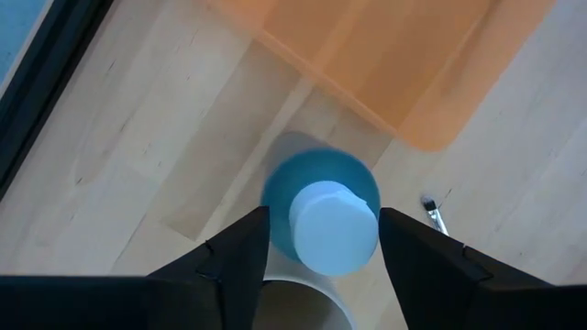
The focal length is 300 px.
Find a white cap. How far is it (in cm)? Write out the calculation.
Location: (333, 219)
Opposite edges: (328, 181), (340, 275)
Span in the image = √((340 - 328)² + (275 - 181)²) = 95 px
Actual span ≈ 3.0 cm
Depth = focal length × actual span / span in the image = 300 × 3.0 / 95 = 9.5 cm
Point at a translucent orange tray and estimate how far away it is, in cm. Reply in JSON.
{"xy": [408, 56], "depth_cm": 24.3}
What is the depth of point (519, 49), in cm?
25.0
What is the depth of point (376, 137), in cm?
25.3
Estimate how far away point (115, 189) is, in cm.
24.1
